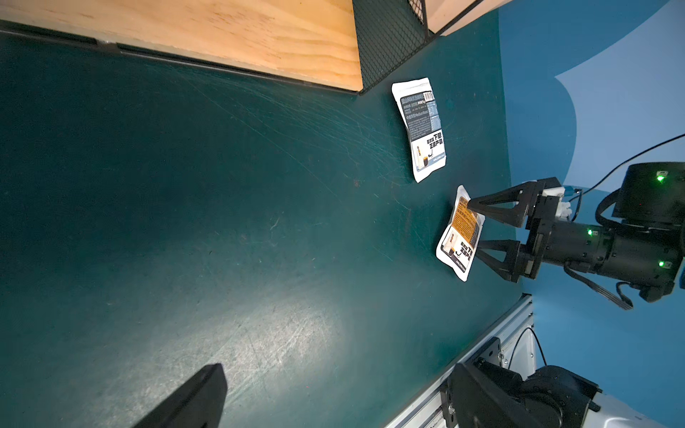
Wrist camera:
Forward distance along the gripper's axis, fingertips to the grey-blue bag at (420, 127)?
[A] 20.3 in
[B] 11.4 in
[B] 11.4 in
sideways and vertical correction to aim the gripper at the grey-blue bag at (420, 127)?
[A] left by 4.4 in and up by 2.1 in
[B] left by 4.4 in and down by 2.1 in
[C] right by 4.4 in and down by 2.1 in
[D] right by 4.4 in and up by 2.1 in
[D] right by 4.4 in and up by 2.1 in
